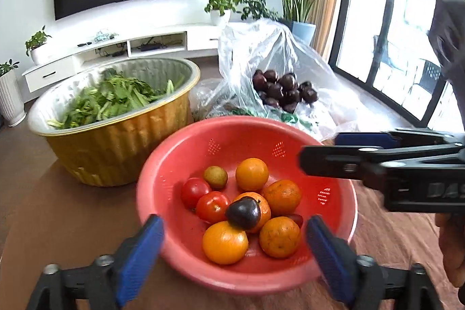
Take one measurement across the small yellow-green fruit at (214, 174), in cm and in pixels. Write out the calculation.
True size ≈ 2.9 cm
Opposite edges: (208, 167), (225, 187)
Size in the image = √((225 − 208)² + (187 − 167)²) = 26 px
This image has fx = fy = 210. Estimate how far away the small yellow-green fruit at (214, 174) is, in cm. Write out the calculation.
Distance from the camera = focal length × true size / size in the image = 210 × 2.9 / 26 = 23.4 cm
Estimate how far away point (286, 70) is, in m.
0.385
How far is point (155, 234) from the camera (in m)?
0.096
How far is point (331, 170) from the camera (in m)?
0.118
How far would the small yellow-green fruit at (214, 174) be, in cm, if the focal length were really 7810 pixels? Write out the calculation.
Distance from the camera = focal length × true size / size in the image = 7810 × 2.9 / 26 = 871.1 cm
